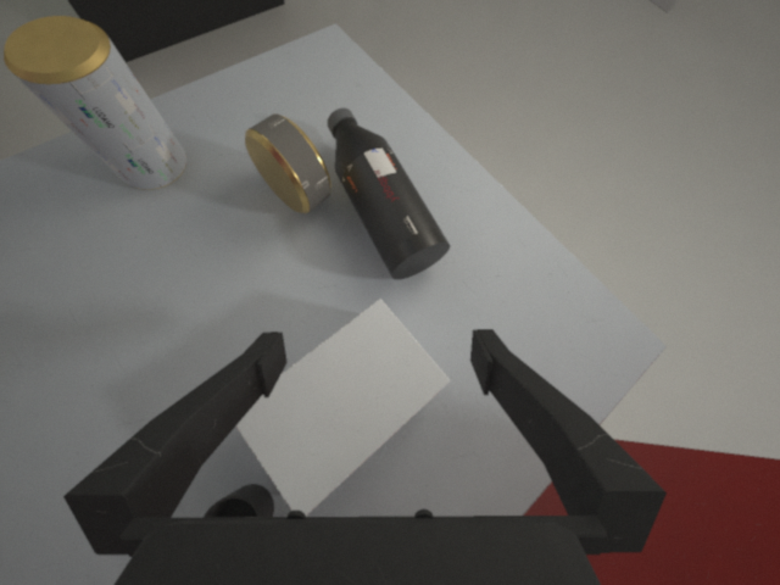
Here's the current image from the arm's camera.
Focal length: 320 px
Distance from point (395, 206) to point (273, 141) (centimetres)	11.1 centimeters
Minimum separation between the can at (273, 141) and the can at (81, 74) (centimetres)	7.6 centimeters
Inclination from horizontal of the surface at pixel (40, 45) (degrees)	0°
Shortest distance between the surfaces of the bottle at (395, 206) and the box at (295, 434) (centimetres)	3.4 centimeters
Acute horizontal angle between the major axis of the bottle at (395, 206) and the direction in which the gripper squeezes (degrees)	64°
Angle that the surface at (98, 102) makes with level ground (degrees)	90°
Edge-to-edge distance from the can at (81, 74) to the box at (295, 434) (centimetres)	24.0 centimeters
